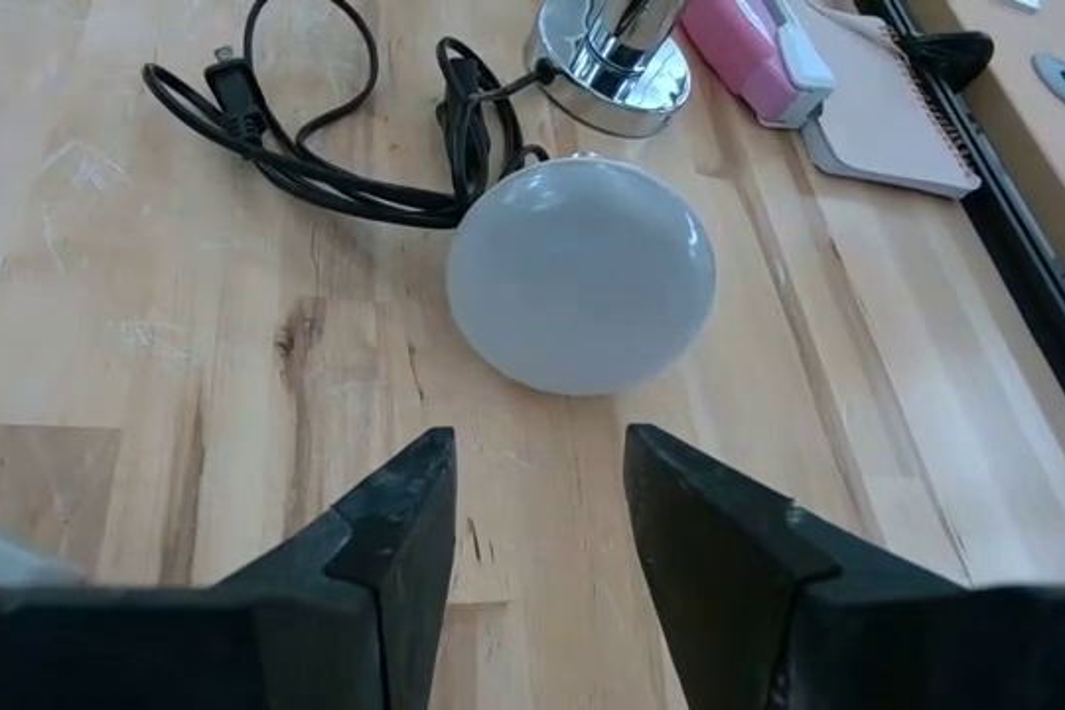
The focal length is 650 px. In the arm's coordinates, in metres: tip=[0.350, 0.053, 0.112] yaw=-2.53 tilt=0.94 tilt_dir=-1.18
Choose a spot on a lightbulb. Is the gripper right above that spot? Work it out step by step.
Lightbulb: at (582, 279)
Spot straight below the gripper: (406, 598)
Gap right in the picture ≈ 0.048 m
Gap up in the picture ≈ 0.101 m
Picture right, in the arm's axes = (cos(yaw), sin(yaw)) = (cos(-2.53), sin(-2.53)) = (-0.819, -0.574)
Picture up, in the arm's axes = (-sin(yaw), cos(yaw)) = (0.574, -0.819)
Move = gap right × picture right + gap up × picture up = 0.048 × (-0.819, -0.574) + 0.101 × (0.574, -0.819) = (0.019, -0.110) m
Target = tip + move = (0.350, 0.053) + (0.019, -0.110) = (0.369, -0.057) m
Length of the move = √(0.019² + (-0.110)²) = 0.112 m
Lined up (within 0.02 m)? 0.112 ≥ 0.02, so no
